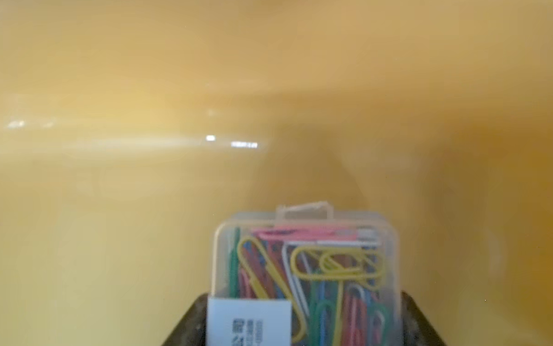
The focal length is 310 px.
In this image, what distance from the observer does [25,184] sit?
121 mm

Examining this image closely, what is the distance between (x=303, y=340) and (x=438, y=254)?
55mm

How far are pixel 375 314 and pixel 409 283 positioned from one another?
0.038 m

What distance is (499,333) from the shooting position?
9.5 centimetres

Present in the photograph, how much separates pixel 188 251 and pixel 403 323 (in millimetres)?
70

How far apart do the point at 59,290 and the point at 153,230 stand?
0.037 meters

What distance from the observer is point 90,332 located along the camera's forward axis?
116mm

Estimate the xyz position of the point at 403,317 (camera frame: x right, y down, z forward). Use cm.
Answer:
(3.1, 3.2, 7.7)

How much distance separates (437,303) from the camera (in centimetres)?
10.2

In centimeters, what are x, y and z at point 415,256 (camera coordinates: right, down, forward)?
(4.7, 2.5, 10.3)

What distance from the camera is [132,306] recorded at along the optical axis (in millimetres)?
114

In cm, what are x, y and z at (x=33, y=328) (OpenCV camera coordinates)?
(-8.2, 4.8, 11.9)

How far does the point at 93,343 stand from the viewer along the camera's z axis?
11.6 centimetres

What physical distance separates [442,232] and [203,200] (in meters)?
0.081

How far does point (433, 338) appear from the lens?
6.7 centimetres

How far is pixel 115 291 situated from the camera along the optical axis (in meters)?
0.115

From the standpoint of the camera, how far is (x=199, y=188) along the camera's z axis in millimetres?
111
